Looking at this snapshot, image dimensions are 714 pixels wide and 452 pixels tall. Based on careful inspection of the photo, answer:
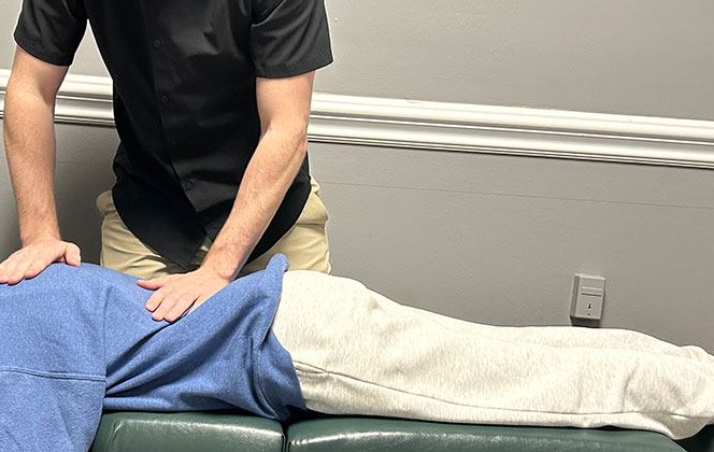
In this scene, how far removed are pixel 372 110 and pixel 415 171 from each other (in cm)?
16

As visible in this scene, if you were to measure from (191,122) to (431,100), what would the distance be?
0.54m

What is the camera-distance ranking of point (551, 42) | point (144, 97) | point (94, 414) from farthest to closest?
1. point (551, 42)
2. point (144, 97)
3. point (94, 414)

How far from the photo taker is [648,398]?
124cm

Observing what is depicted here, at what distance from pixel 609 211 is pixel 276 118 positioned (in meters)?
0.79

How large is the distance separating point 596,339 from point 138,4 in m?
0.92

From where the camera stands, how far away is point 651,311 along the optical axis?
1928mm

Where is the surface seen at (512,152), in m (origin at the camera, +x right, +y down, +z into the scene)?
(0.32, -0.15, 1.84)

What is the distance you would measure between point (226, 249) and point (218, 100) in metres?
0.29

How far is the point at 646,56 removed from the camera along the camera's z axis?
1.86m

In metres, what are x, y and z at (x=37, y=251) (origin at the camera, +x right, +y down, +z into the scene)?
(-0.48, 0.04, 1.29)

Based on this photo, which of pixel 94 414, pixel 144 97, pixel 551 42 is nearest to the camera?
pixel 94 414

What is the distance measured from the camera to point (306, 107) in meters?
1.50

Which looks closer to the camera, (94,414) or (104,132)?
(94,414)

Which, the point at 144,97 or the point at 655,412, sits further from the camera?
the point at 144,97

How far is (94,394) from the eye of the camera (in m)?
1.11

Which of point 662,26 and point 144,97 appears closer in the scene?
point 144,97

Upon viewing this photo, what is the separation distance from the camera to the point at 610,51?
6.08 ft

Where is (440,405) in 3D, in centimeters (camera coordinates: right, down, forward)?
(11, 24, 119)

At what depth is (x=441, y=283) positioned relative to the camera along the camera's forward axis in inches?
73.9

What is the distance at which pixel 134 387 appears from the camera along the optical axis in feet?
3.88

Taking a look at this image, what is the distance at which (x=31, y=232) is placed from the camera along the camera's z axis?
1460 mm

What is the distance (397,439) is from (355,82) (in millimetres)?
869
